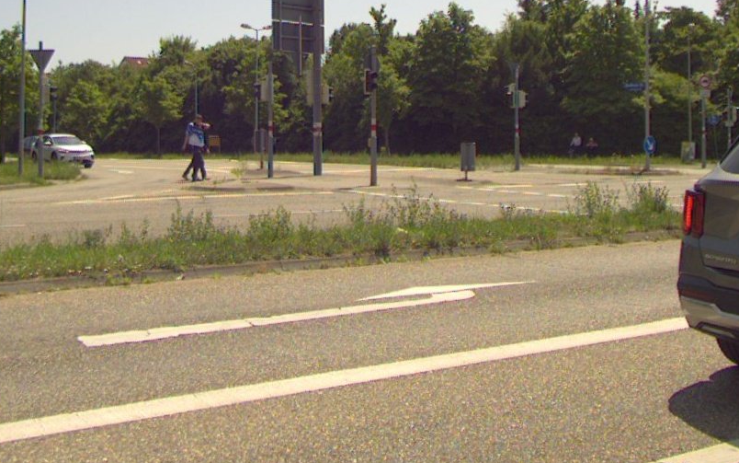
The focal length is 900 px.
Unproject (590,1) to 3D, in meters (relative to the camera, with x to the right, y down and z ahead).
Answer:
(14.09, -14.20, 58.97)

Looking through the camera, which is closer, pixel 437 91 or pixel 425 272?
pixel 425 272

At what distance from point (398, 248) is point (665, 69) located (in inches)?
2124

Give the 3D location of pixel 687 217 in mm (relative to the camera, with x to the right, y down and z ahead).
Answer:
(1817, -93, 5523)

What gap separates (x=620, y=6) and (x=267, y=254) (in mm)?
54366

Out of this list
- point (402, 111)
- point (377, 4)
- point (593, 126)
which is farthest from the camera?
point (377, 4)

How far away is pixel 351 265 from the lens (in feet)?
31.1

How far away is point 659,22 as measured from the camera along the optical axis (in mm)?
65301

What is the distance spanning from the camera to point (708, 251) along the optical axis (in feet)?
17.5

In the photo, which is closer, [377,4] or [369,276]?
[369,276]

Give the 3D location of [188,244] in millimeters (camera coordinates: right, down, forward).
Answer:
(-1901, 134, 9449)

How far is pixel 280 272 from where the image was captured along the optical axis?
8.92 metres

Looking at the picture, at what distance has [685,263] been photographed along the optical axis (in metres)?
5.60

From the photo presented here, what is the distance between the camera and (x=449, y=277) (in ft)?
28.9

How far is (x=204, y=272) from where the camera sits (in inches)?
340

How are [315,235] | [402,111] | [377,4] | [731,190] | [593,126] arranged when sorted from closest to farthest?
[731,190]
[315,235]
[593,126]
[402,111]
[377,4]

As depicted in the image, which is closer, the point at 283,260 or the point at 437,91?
the point at 283,260

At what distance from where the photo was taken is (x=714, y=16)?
70405mm

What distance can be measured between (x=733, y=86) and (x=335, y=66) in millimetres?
29039

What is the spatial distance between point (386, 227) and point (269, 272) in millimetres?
2392

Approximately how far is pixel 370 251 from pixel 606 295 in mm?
2717

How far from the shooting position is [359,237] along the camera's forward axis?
10.4 meters

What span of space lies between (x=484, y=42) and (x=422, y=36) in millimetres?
4285
